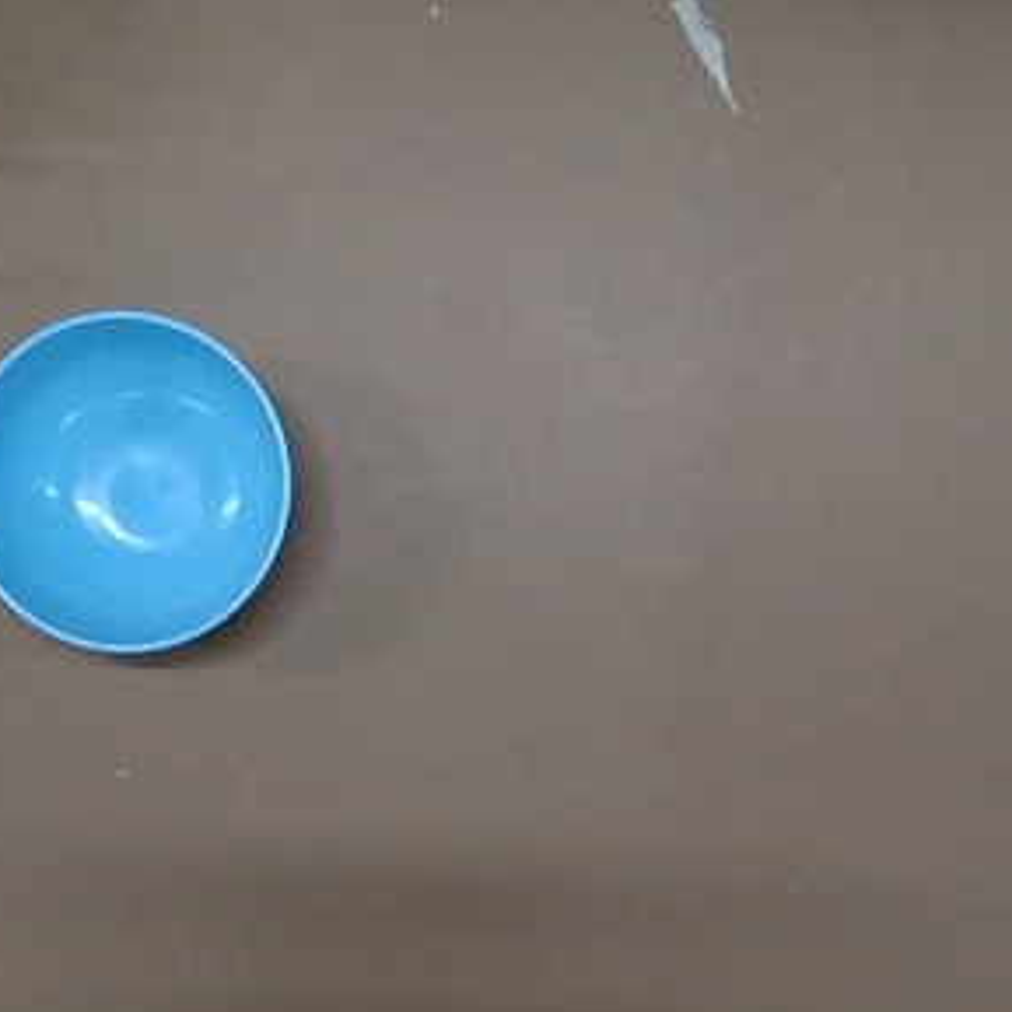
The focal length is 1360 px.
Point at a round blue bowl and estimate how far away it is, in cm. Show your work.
Location: (120, 467)
Edges: (124, 313), (124, 653)
Span in pixels = 653 - 313 = 340 px
Physical span ≈ 13.7 cm
Depth = focal length * physical span / span in pixels = 1360 * 13.7 / 340 = 54.8 cm
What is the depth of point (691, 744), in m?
0.593
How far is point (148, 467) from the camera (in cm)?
57.6
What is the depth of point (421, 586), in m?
0.590
